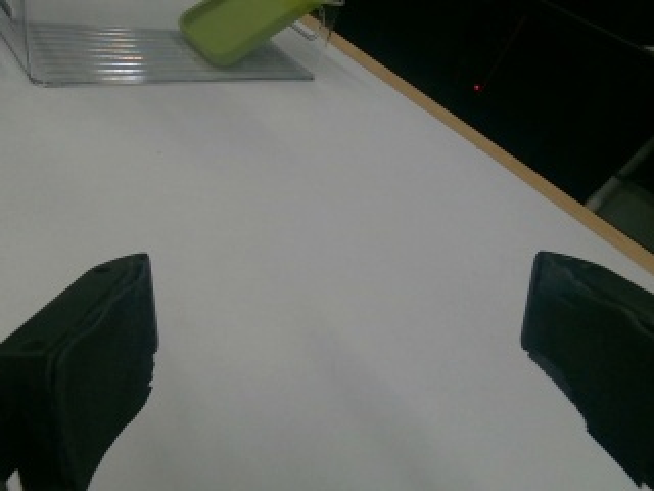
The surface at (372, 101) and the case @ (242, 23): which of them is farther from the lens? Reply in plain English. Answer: Of the surface at (372, 101) and the case @ (242, 23), the more remote from the camera is the surface at (372, 101).
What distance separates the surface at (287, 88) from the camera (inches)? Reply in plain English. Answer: The camera sees the surface at (287, 88) at a depth of 15.7 inches.
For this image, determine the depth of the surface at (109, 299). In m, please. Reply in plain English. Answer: The surface at (109, 299) lies at roughly 0.071 meters from the camera.
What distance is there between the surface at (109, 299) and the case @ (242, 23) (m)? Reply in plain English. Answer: The Euclidean distance from the surface at (109, 299) to the case @ (242, 23) measures 0.338 meters.
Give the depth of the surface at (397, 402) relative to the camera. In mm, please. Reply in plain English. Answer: In this image, the depth of the surface at (397, 402) is roughly 196 millimeters.
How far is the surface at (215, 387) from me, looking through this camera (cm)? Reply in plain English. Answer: Seen from the camera, the surface at (215, 387) lies at a depth of 17.1 centimeters.
